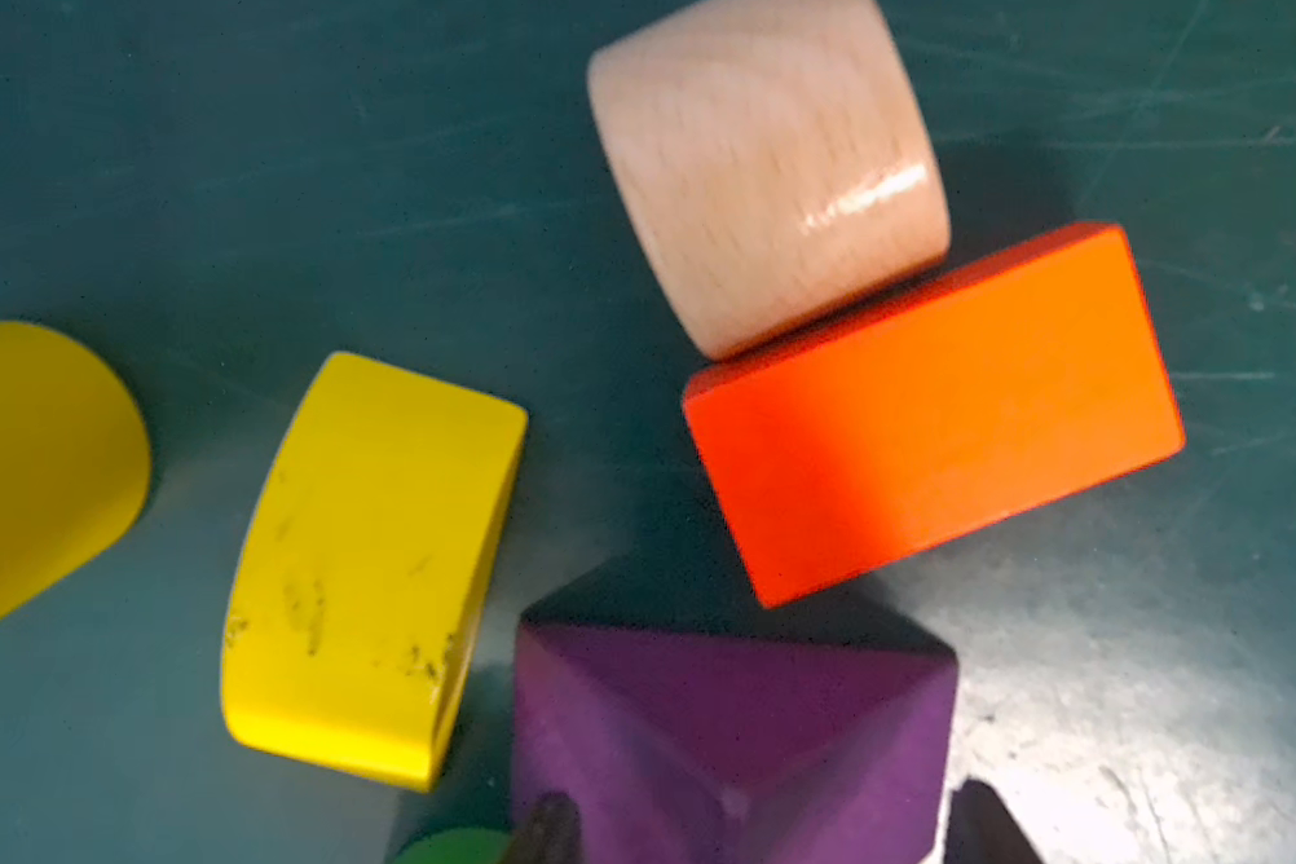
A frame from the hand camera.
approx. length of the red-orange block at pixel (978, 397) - 2 inches.
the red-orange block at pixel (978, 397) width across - 1 inch.
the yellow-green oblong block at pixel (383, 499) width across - 1 inch.
